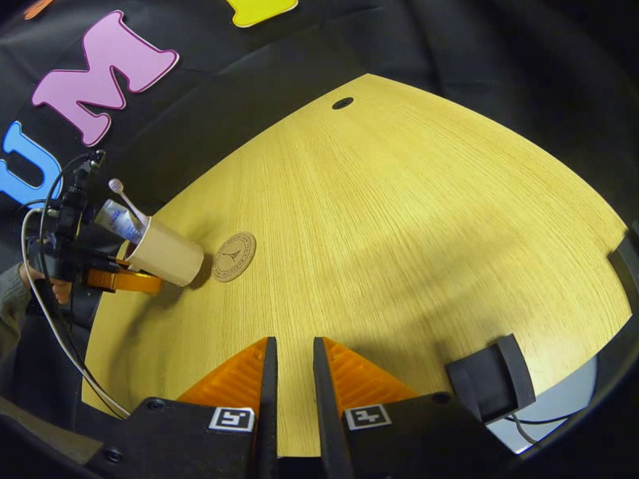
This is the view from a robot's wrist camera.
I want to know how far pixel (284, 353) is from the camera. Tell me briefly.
The camera sees pixel (284, 353) at a depth of 22.1 cm.
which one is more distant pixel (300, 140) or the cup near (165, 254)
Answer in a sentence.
Between pixel (300, 140) and the cup near (165, 254), the one lying at greater depth is pixel (300, 140).
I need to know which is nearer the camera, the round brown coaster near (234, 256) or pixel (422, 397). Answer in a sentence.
Between the round brown coaster near (234, 256) and pixel (422, 397), the one more in the foreground is pixel (422, 397).
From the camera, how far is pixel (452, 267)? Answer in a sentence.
The estimated depth of pixel (452, 267) from the camera is 18.9 cm.
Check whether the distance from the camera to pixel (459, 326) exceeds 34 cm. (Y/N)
N
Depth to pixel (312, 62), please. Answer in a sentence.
From where the picture was taken, pixel (312, 62) is about 50.9 cm away.
